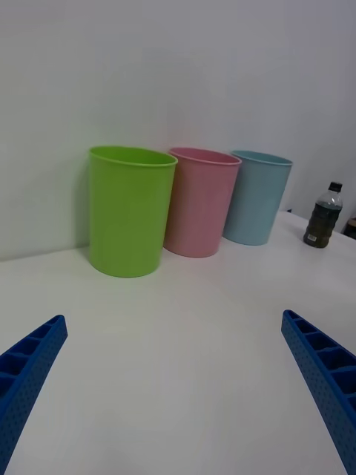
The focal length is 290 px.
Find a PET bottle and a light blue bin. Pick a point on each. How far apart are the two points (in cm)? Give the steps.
PET bottle: at (324, 216), depth: about 75.1 cm
Light blue bin: at (256, 197), depth: about 68.0 cm
Offset across the image: about 20.1 cm
Depth offset = 75.1 - 68.0 = 7.1 cm
Straight-line distance = sqrt(offset across the image^2 + depth offset^2) = sqrt(20.1^2 + 7.1^2) = 21.3 cm
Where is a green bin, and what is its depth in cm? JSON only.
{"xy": [130, 210], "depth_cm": 48.5}
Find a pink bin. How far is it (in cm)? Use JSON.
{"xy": [200, 202], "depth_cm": 58.1}
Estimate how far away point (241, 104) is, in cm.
70.9
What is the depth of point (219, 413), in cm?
32.5
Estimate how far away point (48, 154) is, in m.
0.504
